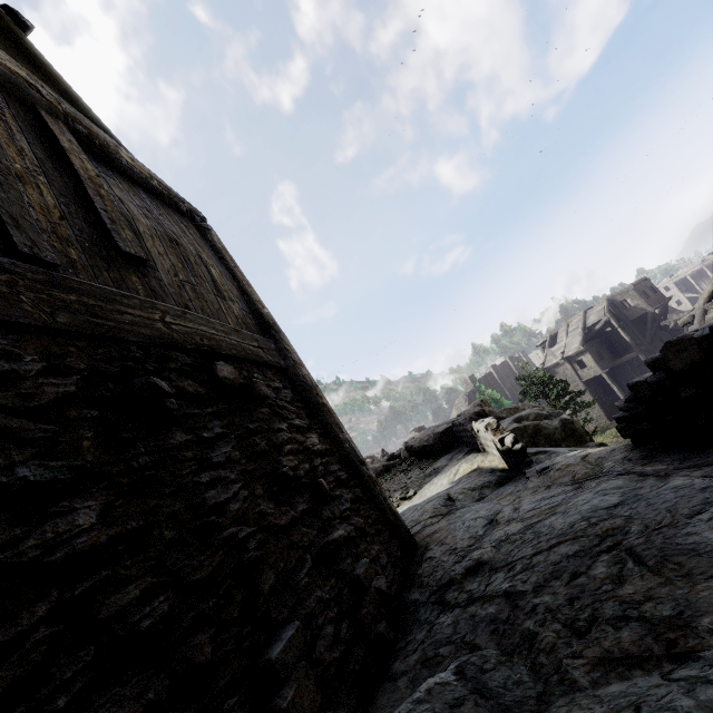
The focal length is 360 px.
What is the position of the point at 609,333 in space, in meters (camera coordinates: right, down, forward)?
(26.13, -2.35, 36.75)

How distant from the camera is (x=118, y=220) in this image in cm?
283

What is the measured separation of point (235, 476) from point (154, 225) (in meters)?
2.65

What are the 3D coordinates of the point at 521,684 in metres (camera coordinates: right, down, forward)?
(0.73, 1.46, 1.58)

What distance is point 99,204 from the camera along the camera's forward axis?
9.02 ft

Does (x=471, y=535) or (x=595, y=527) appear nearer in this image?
(x=595, y=527)

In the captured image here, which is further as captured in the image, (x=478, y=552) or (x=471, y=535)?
(x=471, y=535)

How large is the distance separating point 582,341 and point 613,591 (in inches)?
1526

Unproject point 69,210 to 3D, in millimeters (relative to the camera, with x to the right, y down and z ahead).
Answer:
(-2031, -1037, 2523)

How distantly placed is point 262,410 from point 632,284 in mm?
42225

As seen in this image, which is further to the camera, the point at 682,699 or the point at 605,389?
the point at 605,389

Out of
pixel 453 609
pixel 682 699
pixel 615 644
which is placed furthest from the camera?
pixel 453 609

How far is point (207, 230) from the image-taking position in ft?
15.9

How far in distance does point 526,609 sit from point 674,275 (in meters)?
75.9

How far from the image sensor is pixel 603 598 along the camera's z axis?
1799 mm

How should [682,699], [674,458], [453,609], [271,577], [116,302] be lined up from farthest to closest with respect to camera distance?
[674,458]
[453,609]
[116,302]
[271,577]
[682,699]

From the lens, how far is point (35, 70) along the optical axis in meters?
3.63

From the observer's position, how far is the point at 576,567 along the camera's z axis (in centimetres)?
214

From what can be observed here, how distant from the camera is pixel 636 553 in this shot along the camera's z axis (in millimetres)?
1964

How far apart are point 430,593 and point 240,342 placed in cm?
281

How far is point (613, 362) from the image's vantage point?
115ft

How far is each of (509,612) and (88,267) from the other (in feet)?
11.1

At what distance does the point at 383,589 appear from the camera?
9.34ft
